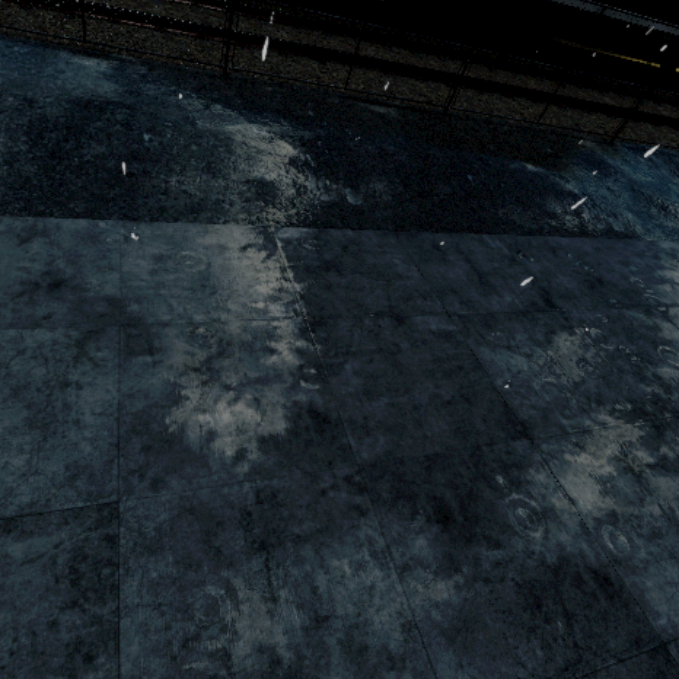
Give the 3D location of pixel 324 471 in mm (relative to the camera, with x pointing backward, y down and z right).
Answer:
(-2879, 784, -103)

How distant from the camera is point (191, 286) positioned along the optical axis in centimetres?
358

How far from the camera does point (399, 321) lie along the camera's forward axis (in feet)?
13.2

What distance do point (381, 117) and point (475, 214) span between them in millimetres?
2501

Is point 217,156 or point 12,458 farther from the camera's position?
point 217,156

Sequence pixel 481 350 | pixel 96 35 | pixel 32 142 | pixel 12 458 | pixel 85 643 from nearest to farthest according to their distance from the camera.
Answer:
pixel 85 643, pixel 12 458, pixel 481 350, pixel 32 142, pixel 96 35

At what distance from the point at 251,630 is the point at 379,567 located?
737mm

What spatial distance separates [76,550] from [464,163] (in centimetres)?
715

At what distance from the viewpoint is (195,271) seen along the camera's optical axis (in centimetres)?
370

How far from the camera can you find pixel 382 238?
485cm

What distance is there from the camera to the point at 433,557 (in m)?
2.74

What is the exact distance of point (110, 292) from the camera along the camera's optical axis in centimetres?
329

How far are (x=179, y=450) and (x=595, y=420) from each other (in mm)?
3156

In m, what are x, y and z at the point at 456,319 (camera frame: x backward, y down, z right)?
(-4.27, -0.19, 1.03)

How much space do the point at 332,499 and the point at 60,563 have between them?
141 cm

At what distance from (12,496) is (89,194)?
353cm

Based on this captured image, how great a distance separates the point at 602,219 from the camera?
7.89 m

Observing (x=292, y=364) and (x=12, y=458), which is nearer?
(x=12, y=458)

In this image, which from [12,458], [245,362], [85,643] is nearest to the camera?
[85,643]

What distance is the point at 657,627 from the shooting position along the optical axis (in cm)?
289

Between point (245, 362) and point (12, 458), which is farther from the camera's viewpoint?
point (245, 362)

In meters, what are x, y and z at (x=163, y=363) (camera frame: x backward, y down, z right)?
(-3.03, 0.15, -1.17)

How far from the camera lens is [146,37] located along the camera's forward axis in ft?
21.1
